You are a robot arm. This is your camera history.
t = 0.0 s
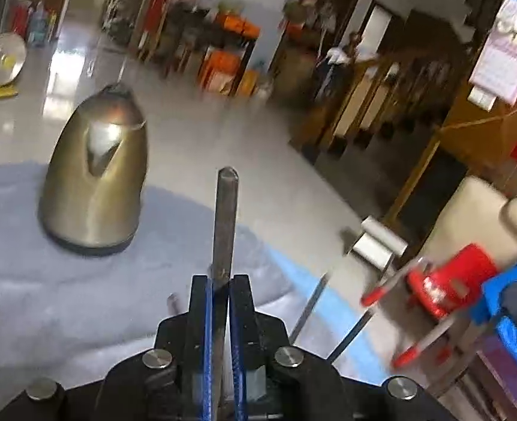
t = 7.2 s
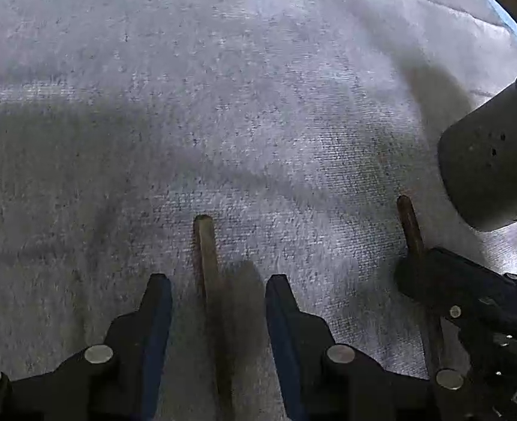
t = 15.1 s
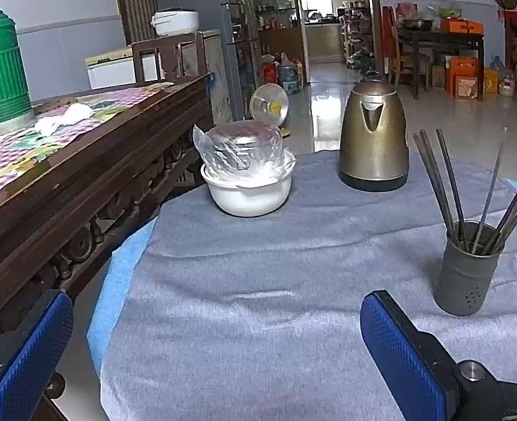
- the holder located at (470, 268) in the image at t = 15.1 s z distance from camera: 0.38 metres
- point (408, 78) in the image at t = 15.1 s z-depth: 4.06 metres
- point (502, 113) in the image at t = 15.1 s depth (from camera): 3.04 metres
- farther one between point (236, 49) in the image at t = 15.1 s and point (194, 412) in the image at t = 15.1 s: point (236, 49) in the image at t = 15.1 s
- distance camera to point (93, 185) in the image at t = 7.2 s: 0.13 metres
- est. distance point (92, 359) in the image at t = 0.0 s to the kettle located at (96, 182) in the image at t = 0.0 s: 0.21 metres
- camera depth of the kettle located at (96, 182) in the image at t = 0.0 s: 0.42 metres
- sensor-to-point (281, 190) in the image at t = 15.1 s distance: 0.68 metres
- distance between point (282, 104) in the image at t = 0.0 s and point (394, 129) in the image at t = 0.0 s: 1.74 metres
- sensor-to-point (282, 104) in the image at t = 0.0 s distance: 4.65 metres
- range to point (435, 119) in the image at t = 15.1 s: 2.95 metres
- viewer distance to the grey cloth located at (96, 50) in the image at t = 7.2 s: 0.14 metres
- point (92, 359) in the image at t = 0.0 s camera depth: 0.35 metres
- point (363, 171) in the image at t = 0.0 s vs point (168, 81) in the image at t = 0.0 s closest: point (363, 171) in the image at t = 0.0 s
